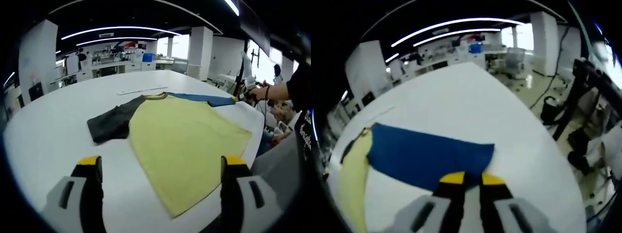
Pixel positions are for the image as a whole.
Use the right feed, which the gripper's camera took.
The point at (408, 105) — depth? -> 33cm
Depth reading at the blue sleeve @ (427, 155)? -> 15cm
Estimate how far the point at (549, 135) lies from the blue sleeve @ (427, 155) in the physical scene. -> 21cm
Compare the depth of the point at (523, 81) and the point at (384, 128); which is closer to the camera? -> the point at (384, 128)
